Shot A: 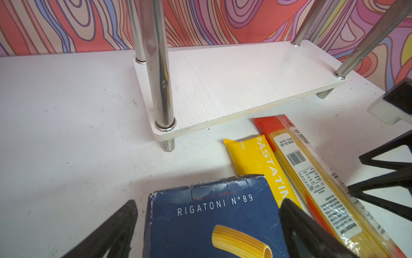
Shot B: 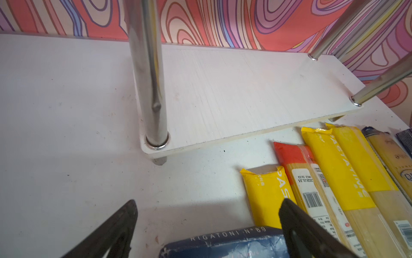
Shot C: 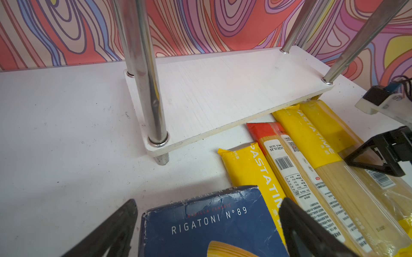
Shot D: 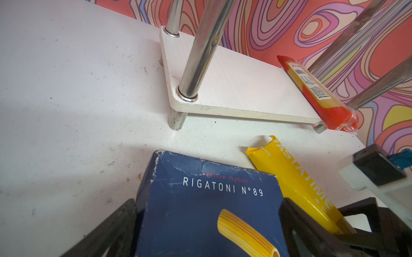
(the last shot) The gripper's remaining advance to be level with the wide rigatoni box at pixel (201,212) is 12 mm.
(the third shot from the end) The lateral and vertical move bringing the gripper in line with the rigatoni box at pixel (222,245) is 16 mm right and 71 mm down.
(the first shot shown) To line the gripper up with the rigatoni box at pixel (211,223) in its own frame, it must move 62 mm down.
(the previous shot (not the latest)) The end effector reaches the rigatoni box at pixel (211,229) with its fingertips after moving 6 mm right, 74 mm down and 29 mm forward.
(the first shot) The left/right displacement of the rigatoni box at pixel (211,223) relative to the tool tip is 6 mm right.
